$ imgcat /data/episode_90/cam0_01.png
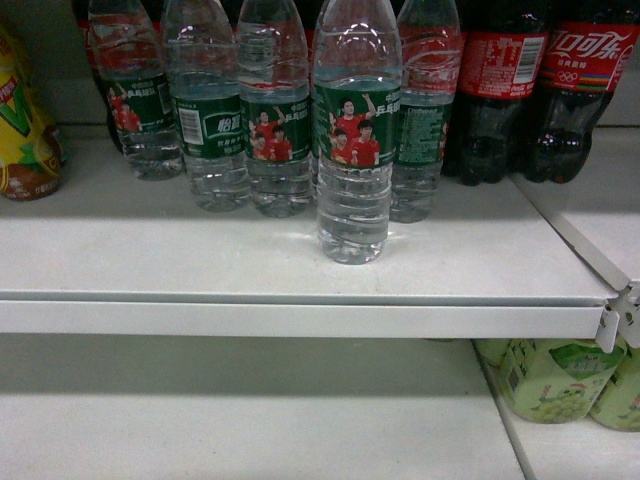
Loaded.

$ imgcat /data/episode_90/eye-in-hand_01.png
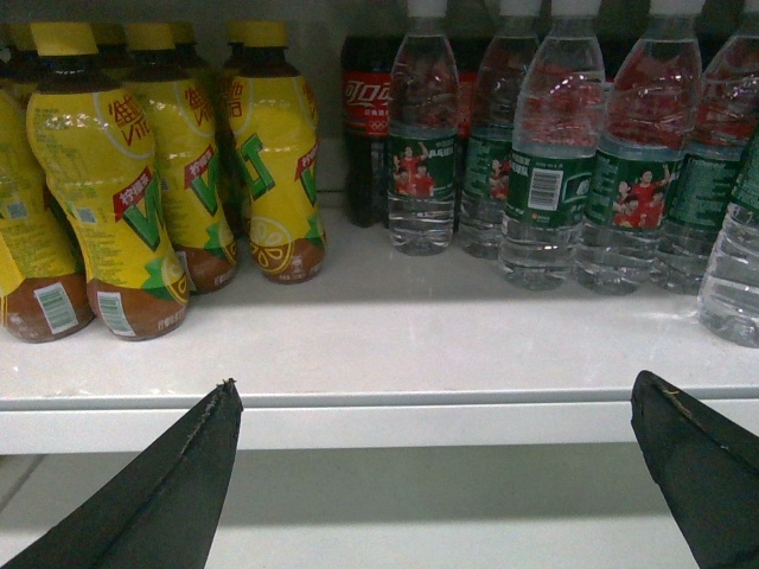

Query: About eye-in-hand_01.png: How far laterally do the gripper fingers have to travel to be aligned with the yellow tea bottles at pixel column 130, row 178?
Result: 6.6 inches to the left
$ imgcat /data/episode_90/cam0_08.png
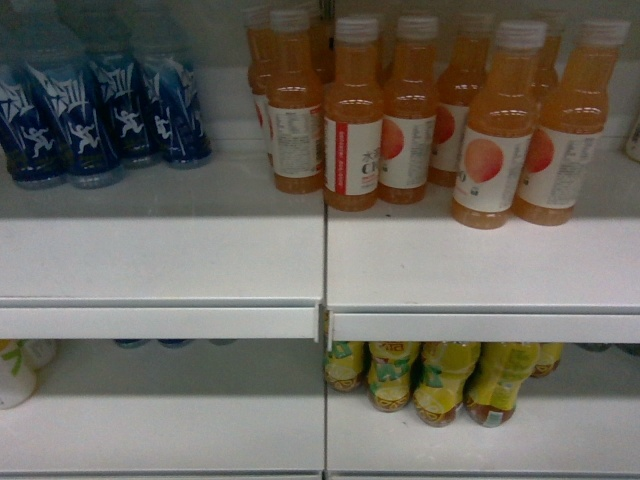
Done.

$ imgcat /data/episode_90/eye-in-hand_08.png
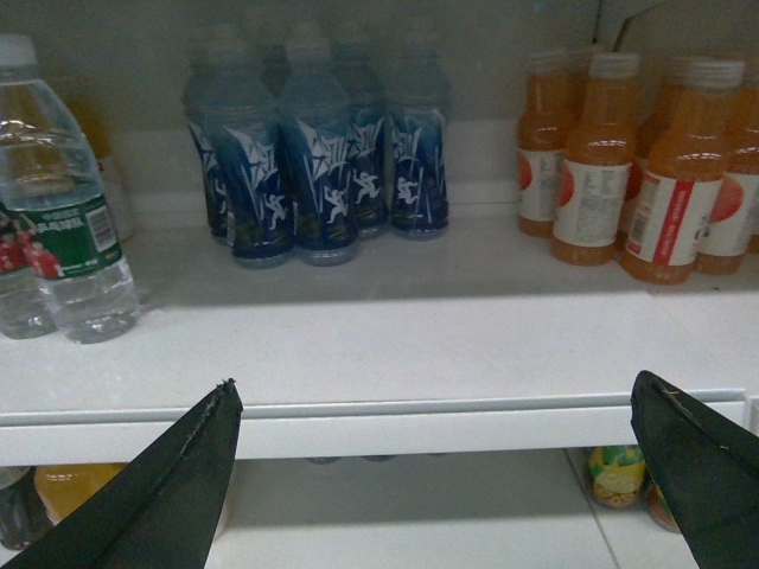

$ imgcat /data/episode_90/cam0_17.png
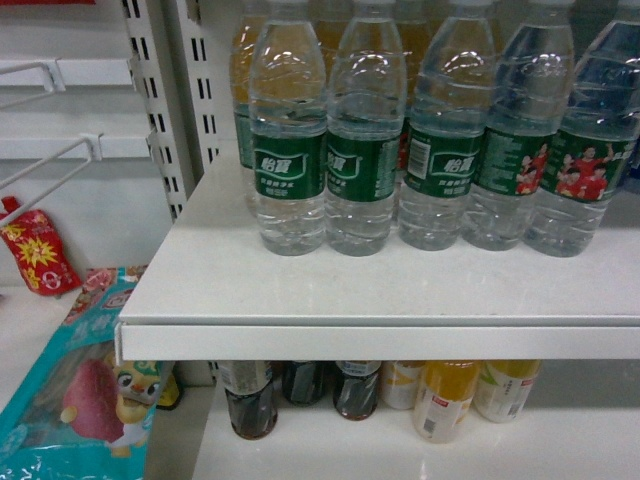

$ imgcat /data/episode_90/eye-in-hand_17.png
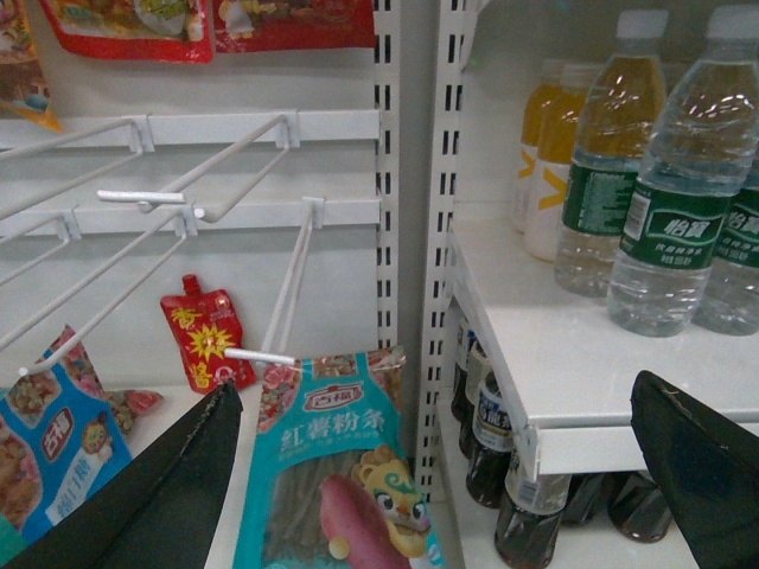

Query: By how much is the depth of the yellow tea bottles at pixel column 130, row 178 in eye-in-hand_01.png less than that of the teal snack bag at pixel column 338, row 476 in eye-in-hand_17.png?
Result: 7.7 inches
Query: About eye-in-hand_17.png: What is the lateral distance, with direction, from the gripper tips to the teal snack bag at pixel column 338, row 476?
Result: 2.3 inches to the left
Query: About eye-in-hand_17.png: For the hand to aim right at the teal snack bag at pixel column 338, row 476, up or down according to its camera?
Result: Down
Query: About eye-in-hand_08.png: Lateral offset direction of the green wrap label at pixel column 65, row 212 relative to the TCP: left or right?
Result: Left
